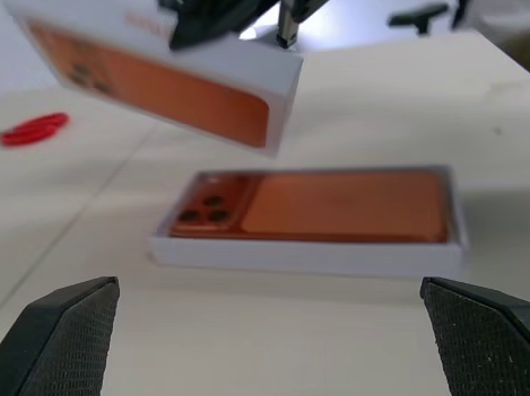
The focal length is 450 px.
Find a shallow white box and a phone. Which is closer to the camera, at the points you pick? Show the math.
Shallow white box: pixel (416, 261), depth ≈ 22.8 cm
Phone: pixel (112, 72), depth ≈ 26.8 cm
Compare the depths: 22.8 < 26.8
Closer: shallow white box
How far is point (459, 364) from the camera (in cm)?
8.6
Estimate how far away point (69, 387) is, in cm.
7.3
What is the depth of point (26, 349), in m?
0.066
